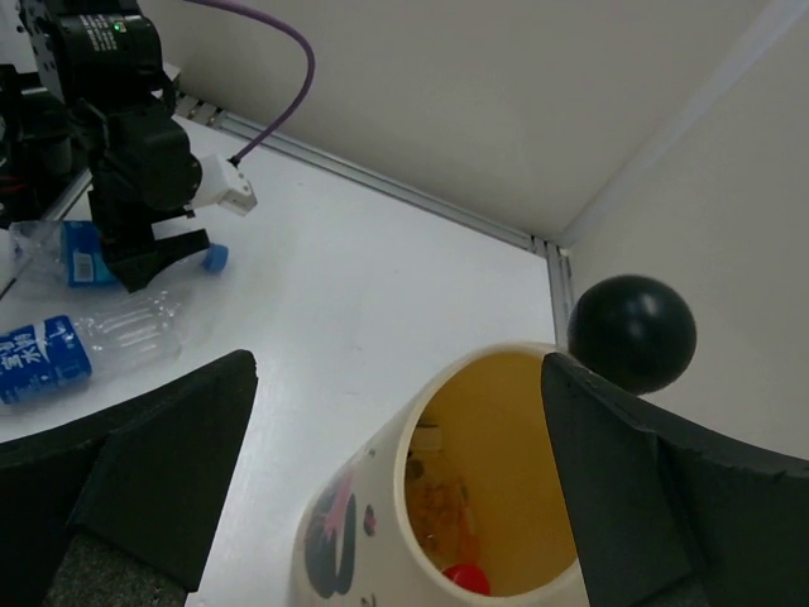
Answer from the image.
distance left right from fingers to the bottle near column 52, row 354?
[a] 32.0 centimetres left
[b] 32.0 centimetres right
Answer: a
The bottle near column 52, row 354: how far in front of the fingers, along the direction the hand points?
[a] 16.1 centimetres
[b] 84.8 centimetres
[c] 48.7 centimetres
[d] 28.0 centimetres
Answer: a
